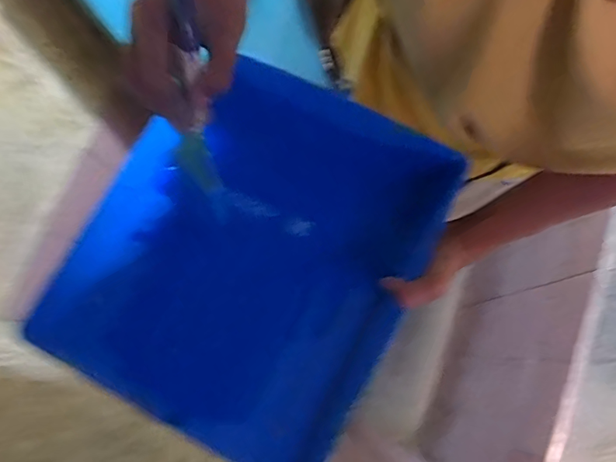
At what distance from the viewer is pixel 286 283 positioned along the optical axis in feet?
1.480

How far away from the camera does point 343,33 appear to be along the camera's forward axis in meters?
0.613

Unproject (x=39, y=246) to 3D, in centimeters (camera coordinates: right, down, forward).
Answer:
(-55.3, 3.3, 98.3)

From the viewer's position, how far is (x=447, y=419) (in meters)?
1.539

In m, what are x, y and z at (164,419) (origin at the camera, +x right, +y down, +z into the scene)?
(-0.123, 0.162, 0.398)

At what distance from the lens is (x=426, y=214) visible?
437 mm

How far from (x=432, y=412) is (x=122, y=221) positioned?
140.5 centimetres

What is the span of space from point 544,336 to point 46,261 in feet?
3.594

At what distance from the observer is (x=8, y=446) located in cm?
48.3

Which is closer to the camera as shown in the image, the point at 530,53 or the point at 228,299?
the point at 530,53

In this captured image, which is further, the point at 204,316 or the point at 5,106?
the point at 5,106

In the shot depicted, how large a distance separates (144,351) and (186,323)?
0.143 feet

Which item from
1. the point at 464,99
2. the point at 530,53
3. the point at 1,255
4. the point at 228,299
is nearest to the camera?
the point at 530,53

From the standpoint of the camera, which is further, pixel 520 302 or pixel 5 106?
pixel 520 302

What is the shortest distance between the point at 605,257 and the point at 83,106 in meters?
1.094

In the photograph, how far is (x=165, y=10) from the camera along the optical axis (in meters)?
0.317

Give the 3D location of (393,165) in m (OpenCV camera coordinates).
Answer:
(0.083, -0.064, 0.456)

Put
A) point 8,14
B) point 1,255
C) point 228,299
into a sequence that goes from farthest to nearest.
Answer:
point 1,255 > point 8,14 > point 228,299

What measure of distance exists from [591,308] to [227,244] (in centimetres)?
78.1

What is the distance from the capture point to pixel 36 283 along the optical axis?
3.232 feet

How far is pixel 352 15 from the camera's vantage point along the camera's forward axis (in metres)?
0.565

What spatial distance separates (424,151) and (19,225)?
2.715 feet

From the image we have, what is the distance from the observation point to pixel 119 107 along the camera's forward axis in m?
1.068
